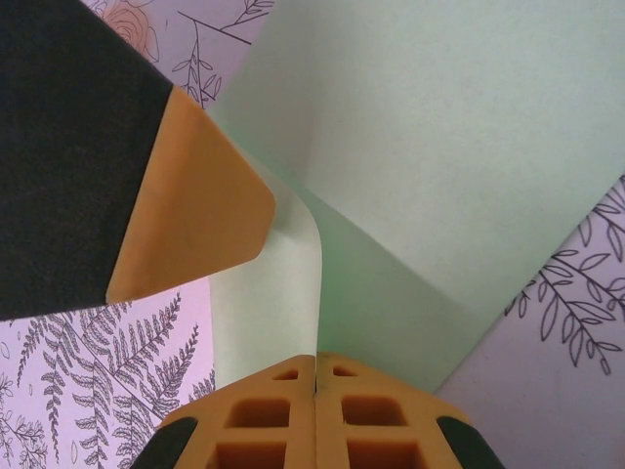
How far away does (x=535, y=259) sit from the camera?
0.07m

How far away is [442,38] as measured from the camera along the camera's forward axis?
87mm

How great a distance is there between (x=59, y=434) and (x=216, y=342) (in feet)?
0.32

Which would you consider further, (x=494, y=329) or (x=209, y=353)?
(x=209, y=353)

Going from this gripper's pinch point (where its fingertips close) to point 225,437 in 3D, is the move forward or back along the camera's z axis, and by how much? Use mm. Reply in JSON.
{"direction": "back", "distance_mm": 34}

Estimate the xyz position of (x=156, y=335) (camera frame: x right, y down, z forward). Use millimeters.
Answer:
(-53, 34, 129)

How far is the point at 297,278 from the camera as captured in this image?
10.2cm

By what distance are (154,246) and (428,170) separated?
2.34 inches

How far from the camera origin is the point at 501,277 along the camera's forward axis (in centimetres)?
7.8

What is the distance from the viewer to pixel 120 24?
151 mm

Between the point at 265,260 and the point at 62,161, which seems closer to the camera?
the point at 62,161

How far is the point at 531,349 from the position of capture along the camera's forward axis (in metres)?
0.07

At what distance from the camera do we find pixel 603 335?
6.9 cm

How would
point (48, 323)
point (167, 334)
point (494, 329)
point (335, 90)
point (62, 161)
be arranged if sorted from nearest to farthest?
point (62, 161) < point (494, 329) < point (335, 90) < point (167, 334) < point (48, 323)

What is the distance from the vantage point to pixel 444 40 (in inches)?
3.40

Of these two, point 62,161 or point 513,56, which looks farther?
point 513,56

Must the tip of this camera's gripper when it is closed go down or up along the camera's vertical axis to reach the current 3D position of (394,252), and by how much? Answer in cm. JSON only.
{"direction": "up", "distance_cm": 3.0}

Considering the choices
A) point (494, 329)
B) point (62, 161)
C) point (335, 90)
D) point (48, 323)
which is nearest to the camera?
point (62, 161)

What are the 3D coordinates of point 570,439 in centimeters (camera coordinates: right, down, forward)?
(4.7, 3.8, 7.0)

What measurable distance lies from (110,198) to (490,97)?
76 millimetres

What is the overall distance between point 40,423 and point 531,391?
18.8 cm

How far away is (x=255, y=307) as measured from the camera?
0.356ft

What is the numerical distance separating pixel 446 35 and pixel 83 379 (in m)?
0.17

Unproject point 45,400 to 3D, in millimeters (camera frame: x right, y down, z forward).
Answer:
(-114, 70, 161)

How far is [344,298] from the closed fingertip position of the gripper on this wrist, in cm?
2.0

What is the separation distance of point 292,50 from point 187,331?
9.0cm

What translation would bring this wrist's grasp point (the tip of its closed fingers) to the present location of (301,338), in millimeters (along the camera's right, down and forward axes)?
(-4, -7, 7)
